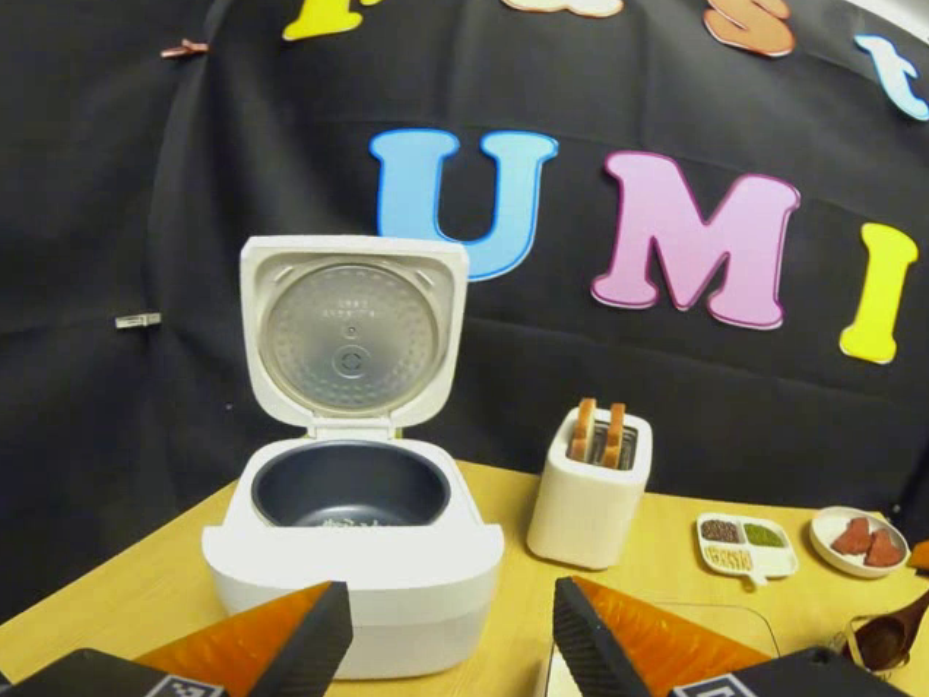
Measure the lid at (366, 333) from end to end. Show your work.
Real size ~ 23.7 cm
Opposite edges: (246, 333), (459, 333)
Size in pixels = 459 - 246 = 213 px
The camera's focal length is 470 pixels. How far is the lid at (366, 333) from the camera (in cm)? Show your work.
Depth = focal length * real size / size in pixels = 470 * 23.7 / 213 = 52.3 cm
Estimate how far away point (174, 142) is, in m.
0.776
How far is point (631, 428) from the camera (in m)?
0.607
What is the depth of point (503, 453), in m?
0.844
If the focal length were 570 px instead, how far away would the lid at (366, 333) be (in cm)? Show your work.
Depth = focal length * real size / size in pixels = 570 * 23.7 / 213 = 63.4 cm
